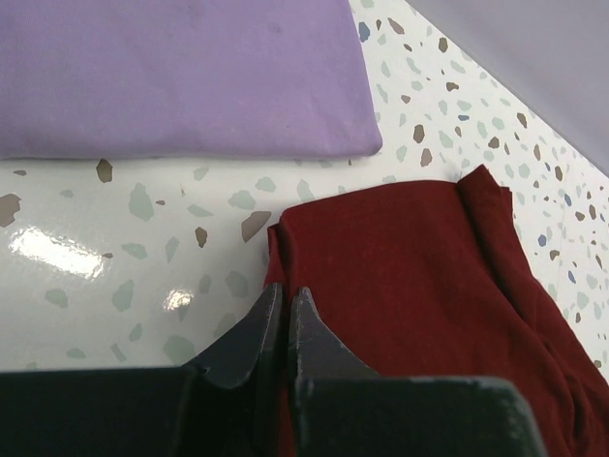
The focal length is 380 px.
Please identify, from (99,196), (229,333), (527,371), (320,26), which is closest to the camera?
(229,333)

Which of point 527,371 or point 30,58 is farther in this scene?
point 527,371

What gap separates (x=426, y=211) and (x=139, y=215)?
0.698ft

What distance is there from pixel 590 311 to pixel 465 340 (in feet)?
0.688

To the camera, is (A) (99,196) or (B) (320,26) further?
(B) (320,26)

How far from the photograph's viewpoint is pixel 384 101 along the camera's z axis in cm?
32.8

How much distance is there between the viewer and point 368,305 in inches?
10.48

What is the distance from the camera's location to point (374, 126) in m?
0.277

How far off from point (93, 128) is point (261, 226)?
4.35 inches

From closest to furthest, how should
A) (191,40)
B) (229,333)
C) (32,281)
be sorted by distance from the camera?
(229,333) < (32,281) < (191,40)

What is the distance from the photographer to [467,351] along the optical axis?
29.4 centimetres

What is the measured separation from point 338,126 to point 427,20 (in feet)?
0.677

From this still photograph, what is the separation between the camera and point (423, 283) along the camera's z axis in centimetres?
29.3

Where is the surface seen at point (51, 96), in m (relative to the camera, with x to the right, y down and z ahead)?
(-0.129, -0.067, 0.192)

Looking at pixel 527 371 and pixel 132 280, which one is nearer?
pixel 132 280

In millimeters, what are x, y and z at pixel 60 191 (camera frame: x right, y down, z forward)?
(-131, -20, 203)

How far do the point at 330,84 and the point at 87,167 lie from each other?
16.7 centimetres

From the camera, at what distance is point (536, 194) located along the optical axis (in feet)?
1.318

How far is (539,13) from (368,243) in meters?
0.313

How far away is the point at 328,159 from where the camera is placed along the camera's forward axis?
28.7cm

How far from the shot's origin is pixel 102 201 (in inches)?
8.31

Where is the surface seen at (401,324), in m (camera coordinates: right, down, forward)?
(0.071, 0.071, 0.274)

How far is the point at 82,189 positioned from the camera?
20.8 centimetres
